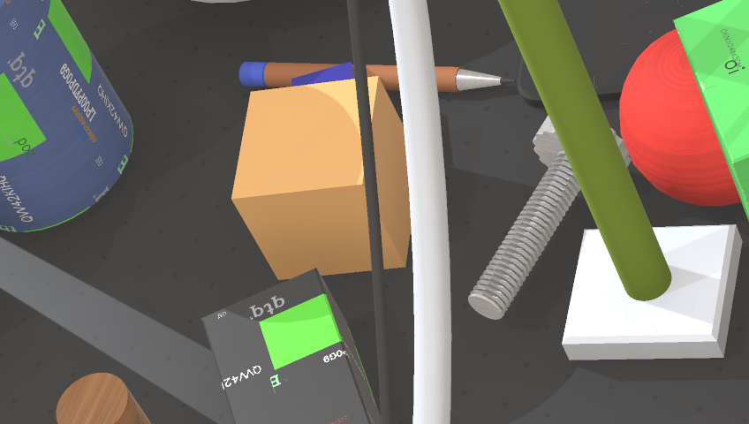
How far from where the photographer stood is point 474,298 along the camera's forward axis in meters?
1.191

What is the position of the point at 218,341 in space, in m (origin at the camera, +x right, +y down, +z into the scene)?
(-0.061, 0.051, 1.200)

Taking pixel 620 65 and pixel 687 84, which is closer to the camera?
pixel 687 84

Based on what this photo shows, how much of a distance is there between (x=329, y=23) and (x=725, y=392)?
0.937 feet

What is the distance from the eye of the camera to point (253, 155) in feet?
4.043

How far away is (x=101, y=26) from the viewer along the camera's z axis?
4.560ft

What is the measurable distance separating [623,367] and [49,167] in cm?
27.0

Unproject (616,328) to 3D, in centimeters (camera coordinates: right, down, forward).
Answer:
(9.3, 4.5, 117.2)

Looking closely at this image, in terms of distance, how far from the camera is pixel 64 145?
1.287 meters

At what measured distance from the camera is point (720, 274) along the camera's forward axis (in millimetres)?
1172

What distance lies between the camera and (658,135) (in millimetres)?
1171

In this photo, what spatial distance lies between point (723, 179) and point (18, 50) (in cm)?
29.4

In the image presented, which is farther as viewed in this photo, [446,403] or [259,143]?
[259,143]

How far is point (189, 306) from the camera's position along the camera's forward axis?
4.165ft

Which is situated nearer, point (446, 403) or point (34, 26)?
point (446, 403)

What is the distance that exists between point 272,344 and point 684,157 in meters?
0.176

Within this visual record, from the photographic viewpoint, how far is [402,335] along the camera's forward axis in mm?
1224
